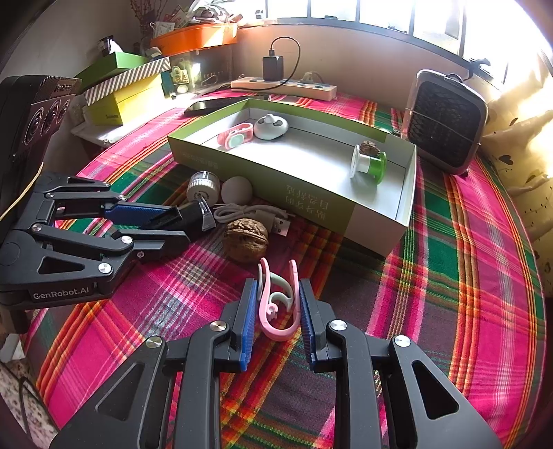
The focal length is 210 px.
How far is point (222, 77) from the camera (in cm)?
53.5
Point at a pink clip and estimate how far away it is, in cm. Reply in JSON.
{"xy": [238, 134], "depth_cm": 22.4}
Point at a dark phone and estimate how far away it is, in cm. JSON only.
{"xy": [204, 106], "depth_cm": 32.9}
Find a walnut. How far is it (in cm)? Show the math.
Pixel: (244, 237)
Endpoints: (223, 240), (268, 240)
Span in the image = 268 - 223 = 45 px
True span ~ 2.9 cm
Distance from the camera = focal length * true span / span in the image = 210 * 2.9 / 45 = 13.5 cm
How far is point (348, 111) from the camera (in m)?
0.344
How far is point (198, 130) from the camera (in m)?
0.227
